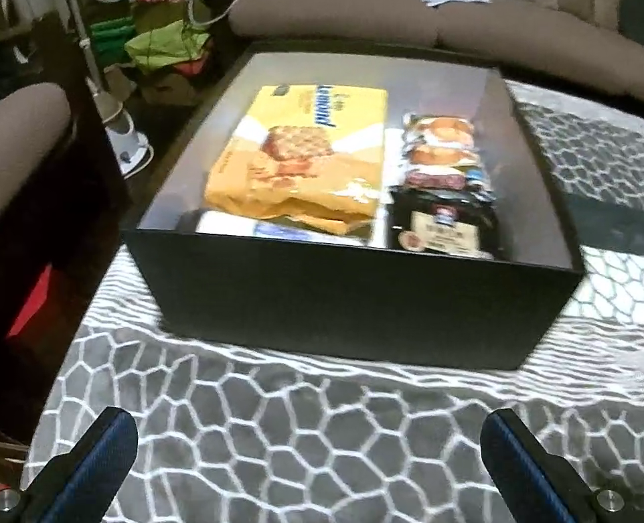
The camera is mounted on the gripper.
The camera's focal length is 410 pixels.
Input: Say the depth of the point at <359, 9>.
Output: 103.5 cm
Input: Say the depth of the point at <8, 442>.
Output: 60.5 cm
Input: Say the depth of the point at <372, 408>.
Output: 27.5 cm
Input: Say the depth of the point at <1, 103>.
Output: 65.8 cm
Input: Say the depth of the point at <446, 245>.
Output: 33.4 cm
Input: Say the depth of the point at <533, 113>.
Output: 56.7 cm
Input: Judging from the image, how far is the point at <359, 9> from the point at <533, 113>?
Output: 71.6 cm
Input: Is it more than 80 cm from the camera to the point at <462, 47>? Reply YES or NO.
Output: YES
